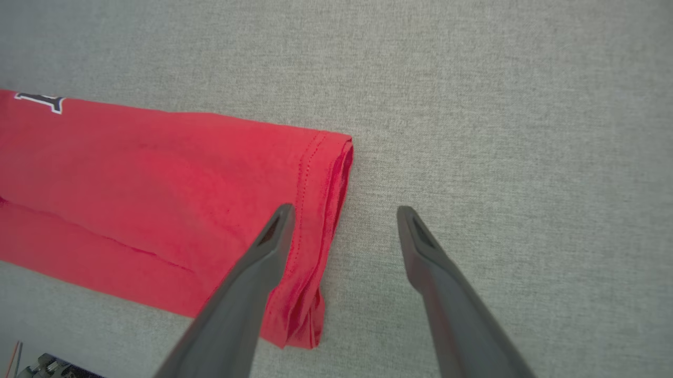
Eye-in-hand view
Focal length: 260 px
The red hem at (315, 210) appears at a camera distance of 5.1 inches.
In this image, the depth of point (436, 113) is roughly 5.8 inches.
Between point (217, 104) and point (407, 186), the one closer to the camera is point (407, 186).
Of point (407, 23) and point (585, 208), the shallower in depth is point (585, 208).
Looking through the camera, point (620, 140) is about 5.2 inches away.
